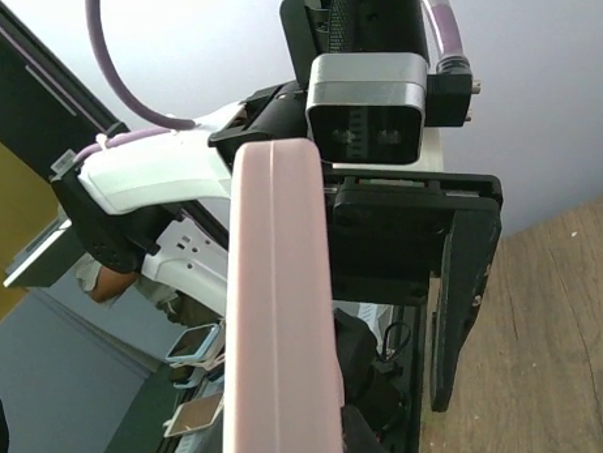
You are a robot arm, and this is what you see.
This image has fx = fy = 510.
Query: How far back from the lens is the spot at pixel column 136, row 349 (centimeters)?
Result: 351.4 centimeters
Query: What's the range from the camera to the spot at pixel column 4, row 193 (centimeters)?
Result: 340.8 centimeters
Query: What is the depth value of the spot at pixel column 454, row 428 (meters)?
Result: 0.521 meters
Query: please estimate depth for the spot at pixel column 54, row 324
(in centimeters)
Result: 334.7 centimeters
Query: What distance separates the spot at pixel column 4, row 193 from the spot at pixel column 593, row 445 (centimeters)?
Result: 376.7 centimeters
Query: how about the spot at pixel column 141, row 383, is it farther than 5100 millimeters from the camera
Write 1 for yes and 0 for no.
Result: 0
